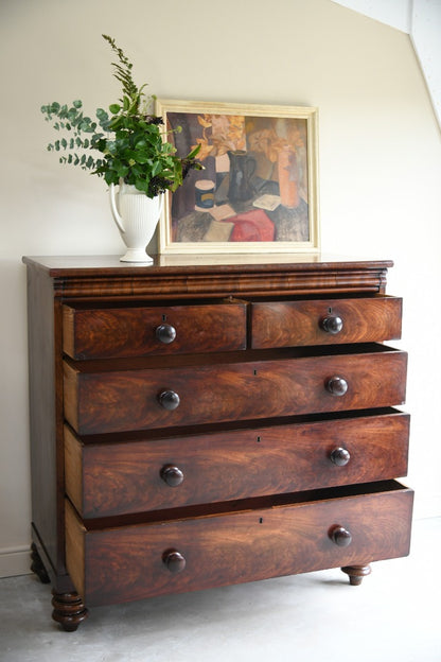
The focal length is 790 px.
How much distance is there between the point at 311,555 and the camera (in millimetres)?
2242

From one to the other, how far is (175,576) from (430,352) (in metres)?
1.49

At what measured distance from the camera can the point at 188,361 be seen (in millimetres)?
2324

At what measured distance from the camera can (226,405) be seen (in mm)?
2129

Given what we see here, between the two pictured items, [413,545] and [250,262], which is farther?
[413,545]

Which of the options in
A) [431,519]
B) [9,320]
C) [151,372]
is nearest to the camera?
[151,372]

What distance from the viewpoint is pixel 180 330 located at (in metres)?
2.07

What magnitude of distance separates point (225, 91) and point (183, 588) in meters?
1.63

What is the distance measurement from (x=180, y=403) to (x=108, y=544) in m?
0.40

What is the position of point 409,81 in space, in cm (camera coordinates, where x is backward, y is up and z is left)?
(-295, 93, -71)

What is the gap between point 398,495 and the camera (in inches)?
90.7

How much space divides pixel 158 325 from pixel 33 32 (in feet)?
3.57

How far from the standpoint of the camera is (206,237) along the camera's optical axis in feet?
8.85

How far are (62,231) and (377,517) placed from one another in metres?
1.33

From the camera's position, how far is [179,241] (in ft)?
8.74

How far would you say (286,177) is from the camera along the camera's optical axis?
2801mm

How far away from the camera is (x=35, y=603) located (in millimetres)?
2414

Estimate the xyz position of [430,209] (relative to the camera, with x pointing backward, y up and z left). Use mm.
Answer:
(-3059, 470, -816)

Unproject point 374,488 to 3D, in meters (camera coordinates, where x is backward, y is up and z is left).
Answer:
(-2.43, -0.49, -0.48)

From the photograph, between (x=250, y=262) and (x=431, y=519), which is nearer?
(x=250, y=262)

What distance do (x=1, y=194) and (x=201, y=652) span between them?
1489 millimetres

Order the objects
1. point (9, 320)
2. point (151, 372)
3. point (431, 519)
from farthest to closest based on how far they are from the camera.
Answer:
1. point (431, 519)
2. point (9, 320)
3. point (151, 372)

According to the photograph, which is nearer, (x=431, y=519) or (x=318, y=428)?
(x=318, y=428)
